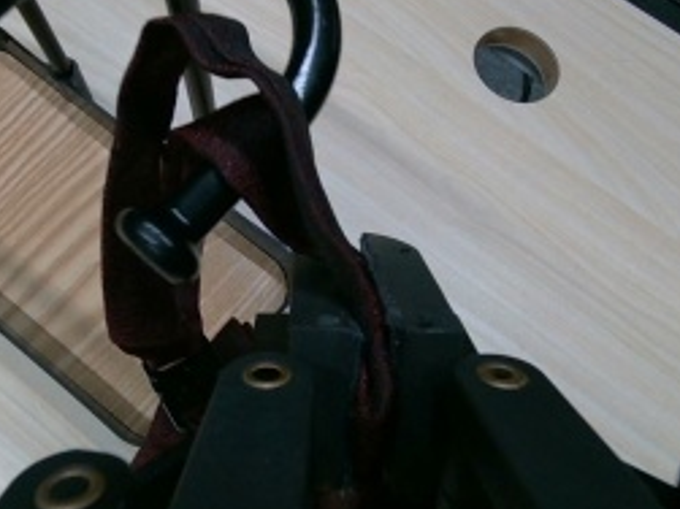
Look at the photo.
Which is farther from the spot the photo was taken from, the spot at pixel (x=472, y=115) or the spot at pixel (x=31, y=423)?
spot at pixel (x=472, y=115)
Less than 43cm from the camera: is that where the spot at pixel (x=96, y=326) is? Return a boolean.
true
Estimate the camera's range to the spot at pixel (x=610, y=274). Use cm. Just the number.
30.4
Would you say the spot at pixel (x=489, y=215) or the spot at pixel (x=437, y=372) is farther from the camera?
spot at pixel (x=489, y=215)
